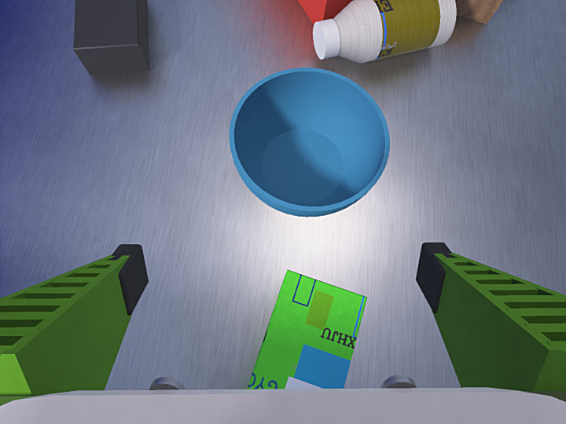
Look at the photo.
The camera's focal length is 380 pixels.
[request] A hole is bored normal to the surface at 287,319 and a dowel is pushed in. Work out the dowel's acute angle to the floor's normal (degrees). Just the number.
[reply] 0
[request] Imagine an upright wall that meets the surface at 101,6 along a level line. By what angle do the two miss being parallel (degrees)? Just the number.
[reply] 90
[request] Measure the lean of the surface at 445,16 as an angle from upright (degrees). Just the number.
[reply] 45
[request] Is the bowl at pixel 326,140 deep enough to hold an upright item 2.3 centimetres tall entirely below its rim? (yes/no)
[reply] yes
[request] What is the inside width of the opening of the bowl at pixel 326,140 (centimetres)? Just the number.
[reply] 10.6
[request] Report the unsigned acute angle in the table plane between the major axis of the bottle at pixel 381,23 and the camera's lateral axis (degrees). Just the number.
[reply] 17
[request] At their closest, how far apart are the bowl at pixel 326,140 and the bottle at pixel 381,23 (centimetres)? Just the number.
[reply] 4.2
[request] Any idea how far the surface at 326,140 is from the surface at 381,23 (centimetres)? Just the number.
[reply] 10.3
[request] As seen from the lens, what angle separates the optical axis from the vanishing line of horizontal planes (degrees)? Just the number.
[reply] 72
